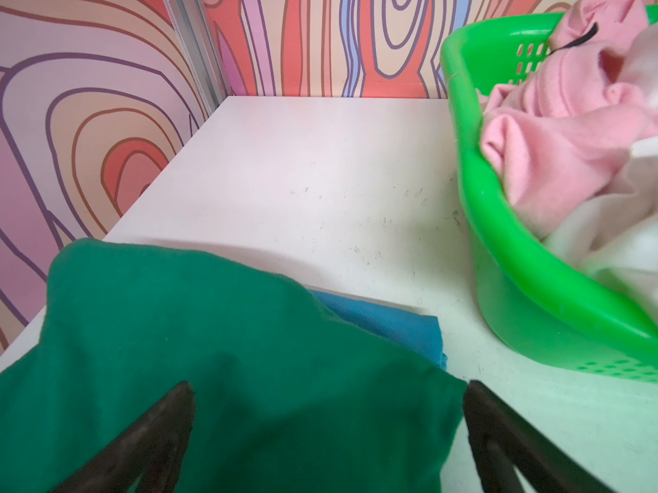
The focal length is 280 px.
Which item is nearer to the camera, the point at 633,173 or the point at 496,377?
the point at 633,173

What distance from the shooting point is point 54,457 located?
10.4 cm

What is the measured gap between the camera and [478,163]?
11.5 centimetres

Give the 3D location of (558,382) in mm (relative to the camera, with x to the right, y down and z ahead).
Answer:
(126, 70, 153)

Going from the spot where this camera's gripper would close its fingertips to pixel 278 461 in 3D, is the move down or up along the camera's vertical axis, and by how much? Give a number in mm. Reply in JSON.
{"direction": "down", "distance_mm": 22}

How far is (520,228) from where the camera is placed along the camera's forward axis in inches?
3.81

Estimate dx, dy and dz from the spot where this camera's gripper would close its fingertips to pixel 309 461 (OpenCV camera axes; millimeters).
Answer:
(-6, 22, 4)

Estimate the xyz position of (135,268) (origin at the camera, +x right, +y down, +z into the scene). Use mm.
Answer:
(-99, 10, 141)

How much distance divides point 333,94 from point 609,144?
37.3 cm

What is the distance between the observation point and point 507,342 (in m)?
0.159

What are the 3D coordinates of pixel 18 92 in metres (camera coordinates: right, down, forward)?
(-0.252, -0.117, 0.222)

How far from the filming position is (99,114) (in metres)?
0.285

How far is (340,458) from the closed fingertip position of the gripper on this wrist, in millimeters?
24

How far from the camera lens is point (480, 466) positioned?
0.086 meters

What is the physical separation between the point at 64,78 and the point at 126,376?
11.20 inches

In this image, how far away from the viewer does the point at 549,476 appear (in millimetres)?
62

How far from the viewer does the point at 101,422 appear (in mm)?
110

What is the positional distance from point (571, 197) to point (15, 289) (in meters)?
0.383

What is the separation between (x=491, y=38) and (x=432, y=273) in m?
0.185

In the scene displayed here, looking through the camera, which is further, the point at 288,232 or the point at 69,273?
the point at 288,232

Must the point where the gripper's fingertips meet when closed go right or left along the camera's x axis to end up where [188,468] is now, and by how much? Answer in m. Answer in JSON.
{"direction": "left", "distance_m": 0.049}

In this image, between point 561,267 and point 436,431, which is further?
point 436,431

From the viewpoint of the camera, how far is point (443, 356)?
15.8 cm

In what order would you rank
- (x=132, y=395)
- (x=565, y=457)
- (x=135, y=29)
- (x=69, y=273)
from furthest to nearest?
(x=135, y=29), (x=69, y=273), (x=132, y=395), (x=565, y=457)

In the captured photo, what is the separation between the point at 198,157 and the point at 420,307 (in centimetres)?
28.5

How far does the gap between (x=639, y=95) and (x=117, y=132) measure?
0.418 metres

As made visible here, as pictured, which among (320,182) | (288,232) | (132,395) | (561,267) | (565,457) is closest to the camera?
(565,457)
